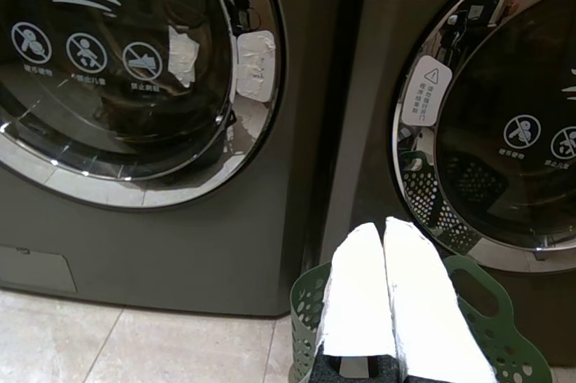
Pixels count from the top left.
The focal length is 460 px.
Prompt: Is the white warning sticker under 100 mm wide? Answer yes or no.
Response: Yes.

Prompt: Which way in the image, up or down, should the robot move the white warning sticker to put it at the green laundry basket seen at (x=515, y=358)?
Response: Down.

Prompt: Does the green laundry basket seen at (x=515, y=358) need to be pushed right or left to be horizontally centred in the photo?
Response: Left.

